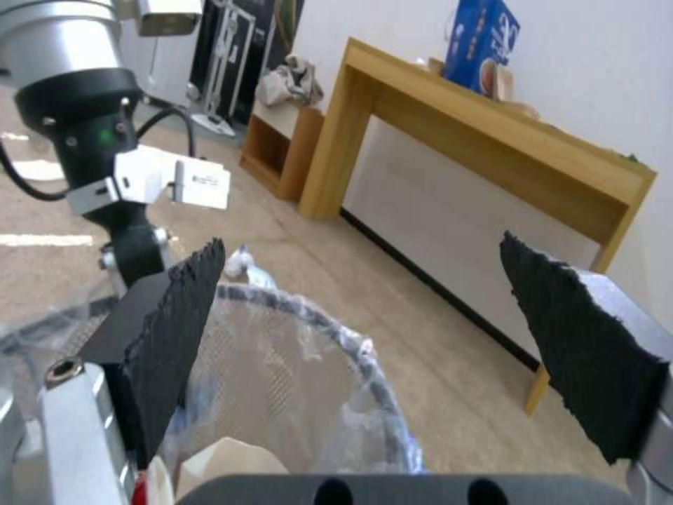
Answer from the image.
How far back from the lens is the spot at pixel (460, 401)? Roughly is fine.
47 inches
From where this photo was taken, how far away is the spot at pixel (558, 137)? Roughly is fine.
50 inches
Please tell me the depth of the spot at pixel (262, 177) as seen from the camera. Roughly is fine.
84 inches
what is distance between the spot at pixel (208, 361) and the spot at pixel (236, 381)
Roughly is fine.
1 inch
